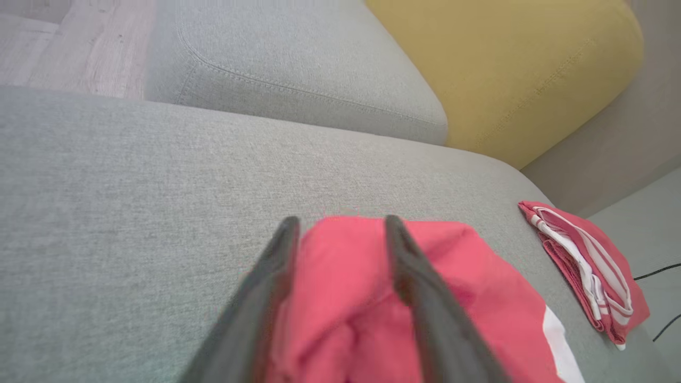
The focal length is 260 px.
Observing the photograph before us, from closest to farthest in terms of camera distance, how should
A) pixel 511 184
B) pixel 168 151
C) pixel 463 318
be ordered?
pixel 463 318 < pixel 168 151 < pixel 511 184

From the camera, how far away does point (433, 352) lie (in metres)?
0.062

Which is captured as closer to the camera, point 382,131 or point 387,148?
point 387,148

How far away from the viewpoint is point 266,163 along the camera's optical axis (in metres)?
0.191

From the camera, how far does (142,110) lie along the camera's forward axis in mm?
172

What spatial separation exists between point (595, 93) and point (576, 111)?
4.8 centimetres

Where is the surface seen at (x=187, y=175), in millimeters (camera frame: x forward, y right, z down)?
(155, -92, -17)

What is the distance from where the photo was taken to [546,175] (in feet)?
2.343

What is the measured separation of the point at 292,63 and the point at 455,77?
433 mm

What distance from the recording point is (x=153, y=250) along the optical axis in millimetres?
121

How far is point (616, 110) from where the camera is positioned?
1.932ft

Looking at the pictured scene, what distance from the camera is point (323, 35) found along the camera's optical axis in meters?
0.440

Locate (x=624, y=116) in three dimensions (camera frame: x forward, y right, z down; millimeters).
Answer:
(577, 675, -209)

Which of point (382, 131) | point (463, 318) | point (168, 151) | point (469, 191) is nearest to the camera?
point (463, 318)

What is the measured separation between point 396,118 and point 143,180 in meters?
0.424

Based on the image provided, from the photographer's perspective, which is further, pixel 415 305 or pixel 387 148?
pixel 387 148

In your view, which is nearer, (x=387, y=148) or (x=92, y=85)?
(x=387, y=148)

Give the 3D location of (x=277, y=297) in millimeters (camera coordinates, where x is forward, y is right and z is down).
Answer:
(74, -18, 27)

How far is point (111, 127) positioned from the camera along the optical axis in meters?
0.153

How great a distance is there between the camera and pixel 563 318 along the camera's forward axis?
0.810 feet

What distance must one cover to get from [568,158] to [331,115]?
67.6cm

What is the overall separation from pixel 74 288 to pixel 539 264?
0.382 meters

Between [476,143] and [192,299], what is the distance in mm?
640
